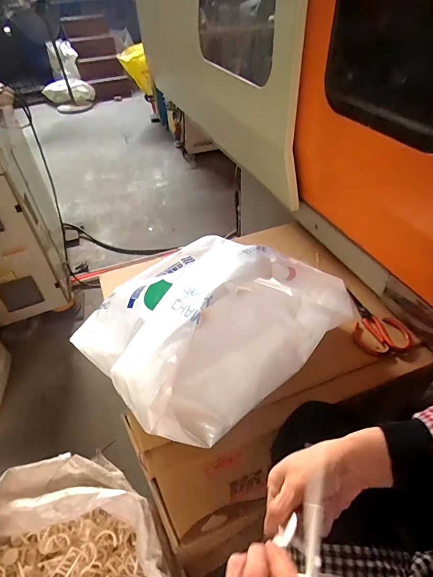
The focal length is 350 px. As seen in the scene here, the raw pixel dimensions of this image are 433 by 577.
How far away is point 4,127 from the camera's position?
123.6cm

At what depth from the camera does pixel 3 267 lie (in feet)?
4.813

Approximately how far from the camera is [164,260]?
35.32 inches

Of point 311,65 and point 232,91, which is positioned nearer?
point 311,65

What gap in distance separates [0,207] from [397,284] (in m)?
1.270

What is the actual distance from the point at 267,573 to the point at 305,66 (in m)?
0.750

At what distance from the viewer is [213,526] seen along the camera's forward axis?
0.780 metres

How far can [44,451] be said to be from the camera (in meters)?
1.576

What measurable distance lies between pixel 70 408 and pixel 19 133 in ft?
4.019

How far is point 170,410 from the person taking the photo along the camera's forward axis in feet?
1.581

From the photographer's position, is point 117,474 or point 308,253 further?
point 117,474

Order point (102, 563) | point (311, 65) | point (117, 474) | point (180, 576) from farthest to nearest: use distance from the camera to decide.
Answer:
point (117, 474) → point (102, 563) → point (180, 576) → point (311, 65)

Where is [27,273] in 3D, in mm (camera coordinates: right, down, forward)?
(-837, -68, 1552)

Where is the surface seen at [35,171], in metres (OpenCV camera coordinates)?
(-0.823, -0.530, 1.595)

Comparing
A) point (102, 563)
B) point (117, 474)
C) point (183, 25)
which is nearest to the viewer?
point (102, 563)

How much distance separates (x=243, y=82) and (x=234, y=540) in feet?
4.249

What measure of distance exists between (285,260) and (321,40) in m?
0.377

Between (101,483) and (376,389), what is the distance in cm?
76.9

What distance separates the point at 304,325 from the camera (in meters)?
0.765

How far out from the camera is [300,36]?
0.604 m

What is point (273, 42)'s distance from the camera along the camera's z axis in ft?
2.182

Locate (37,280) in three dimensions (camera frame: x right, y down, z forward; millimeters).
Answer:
(-820, -37, 1608)
